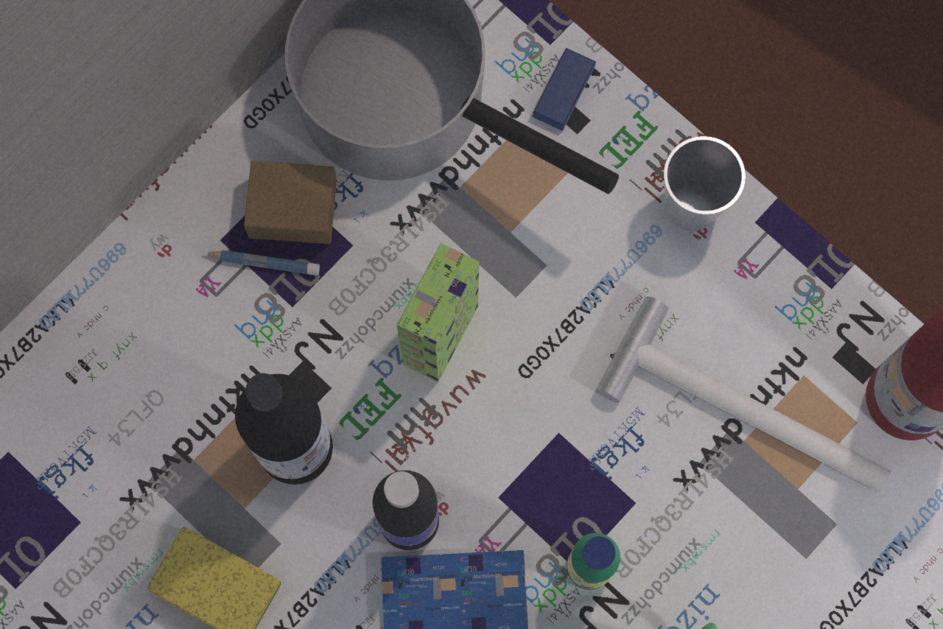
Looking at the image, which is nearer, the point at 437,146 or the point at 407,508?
the point at 407,508

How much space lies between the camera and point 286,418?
1615 mm

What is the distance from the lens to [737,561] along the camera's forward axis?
1.818 meters

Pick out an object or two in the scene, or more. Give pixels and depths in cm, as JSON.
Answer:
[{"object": "hammer", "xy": [724, 397], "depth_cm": 183.0}]

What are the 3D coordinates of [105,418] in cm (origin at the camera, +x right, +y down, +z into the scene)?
(-37.1, 10.6, 185.0)

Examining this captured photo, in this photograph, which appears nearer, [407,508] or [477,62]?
[407,508]

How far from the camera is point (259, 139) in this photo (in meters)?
1.919

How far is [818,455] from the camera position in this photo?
5.976 ft

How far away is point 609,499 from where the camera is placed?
1.832 metres

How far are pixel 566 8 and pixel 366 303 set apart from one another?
1184 mm

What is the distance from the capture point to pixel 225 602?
1774 mm

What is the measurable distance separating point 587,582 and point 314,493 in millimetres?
293

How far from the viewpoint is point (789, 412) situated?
6.078ft

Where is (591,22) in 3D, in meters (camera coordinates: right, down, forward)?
(0.193, -0.468, 2.923)

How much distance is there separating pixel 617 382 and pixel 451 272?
0.237 meters

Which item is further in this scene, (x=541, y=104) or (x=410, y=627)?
(x=541, y=104)

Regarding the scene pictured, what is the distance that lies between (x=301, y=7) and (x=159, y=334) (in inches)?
14.27

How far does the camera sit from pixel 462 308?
1.753 metres
